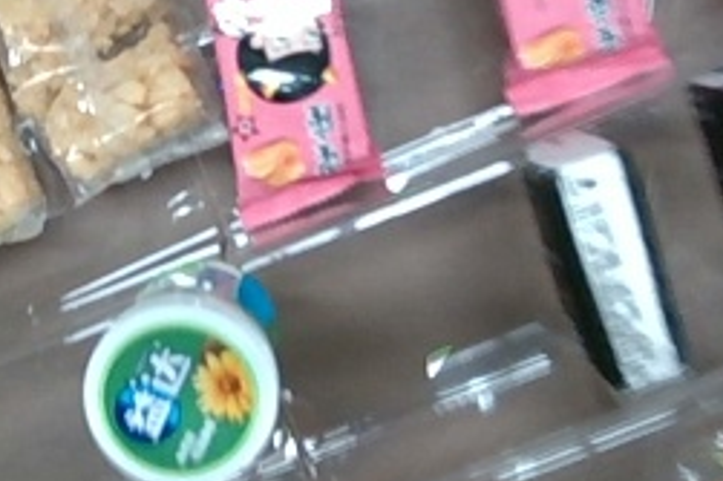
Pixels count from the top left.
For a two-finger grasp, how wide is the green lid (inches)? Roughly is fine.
approximately 2 inches
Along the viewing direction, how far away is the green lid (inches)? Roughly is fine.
approximately 12 inches
